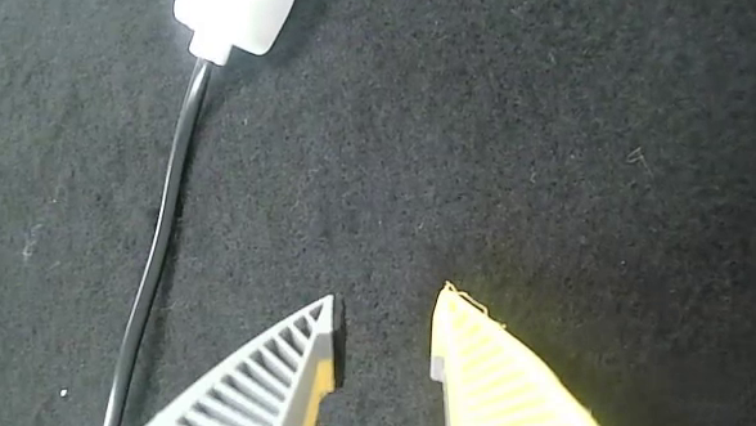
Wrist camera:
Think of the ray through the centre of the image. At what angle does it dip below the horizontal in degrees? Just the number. 67
